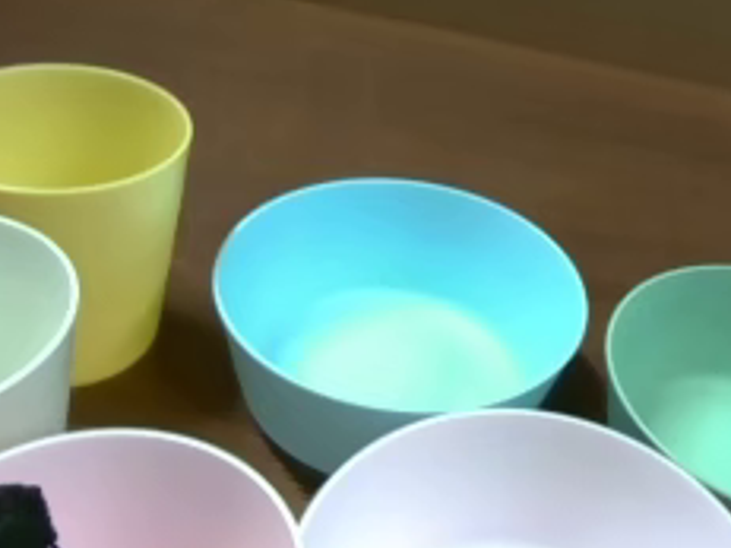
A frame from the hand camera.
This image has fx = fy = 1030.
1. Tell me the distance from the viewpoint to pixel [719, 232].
18 inches
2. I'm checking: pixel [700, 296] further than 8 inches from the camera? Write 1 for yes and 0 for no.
1
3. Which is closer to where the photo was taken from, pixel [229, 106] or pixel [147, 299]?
Pixel [147, 299]
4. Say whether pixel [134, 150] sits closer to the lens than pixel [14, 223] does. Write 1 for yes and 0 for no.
0
